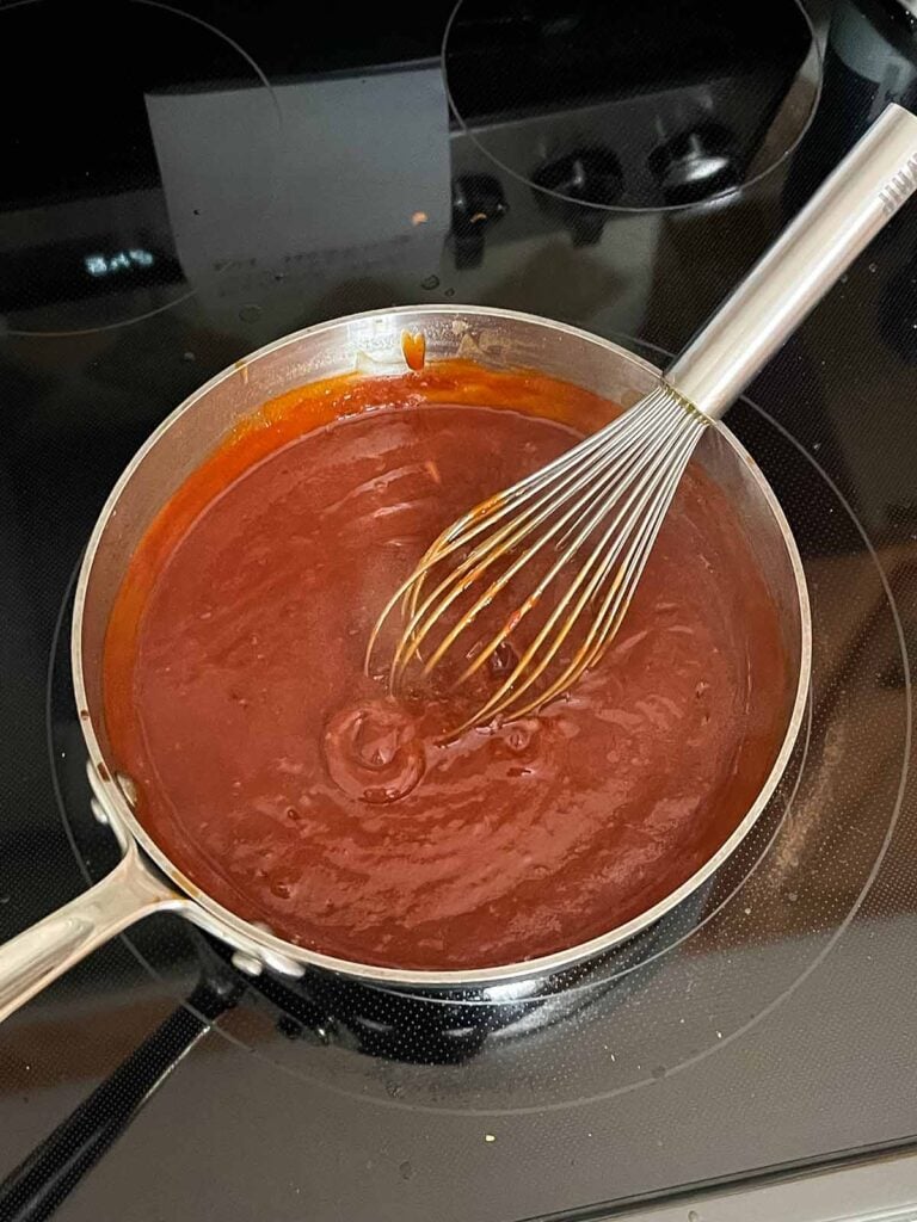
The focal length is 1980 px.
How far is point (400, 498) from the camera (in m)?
0.61
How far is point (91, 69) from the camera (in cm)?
67.1
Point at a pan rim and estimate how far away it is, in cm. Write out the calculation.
Position in the image: (413, 975)
Opposite edges: (96, 767), (811, 640)
Apparent span = sqrt((811 - 96)^2 + (767 - 640)^2) = 726 px
Physical span: about 18.4 cm
Depth = focal length * physical span / apparent span = 1980 * 18.4 / 726 = 50.2 cm
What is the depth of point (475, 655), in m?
0.58
